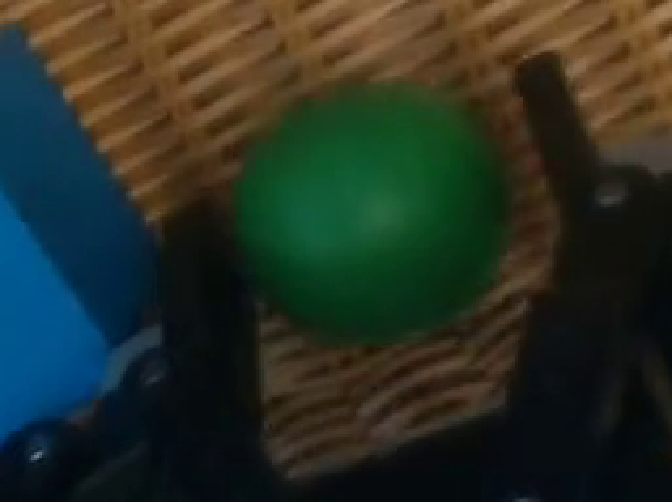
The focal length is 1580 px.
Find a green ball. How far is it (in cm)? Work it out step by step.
Location: (372, 200)
Endpoints: (236, 213), (505, 213)
Span in pixels = 505 − 236 = 269 px
Physical span ≈ 4.1 cm
Distance from the camera = focal length × physical span ÷ span in pixels = 1580 × 4.1 ÷ 269 = 24.1 cm
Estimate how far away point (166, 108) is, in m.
0.282
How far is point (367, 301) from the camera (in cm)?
23.9
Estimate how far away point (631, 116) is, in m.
0.278
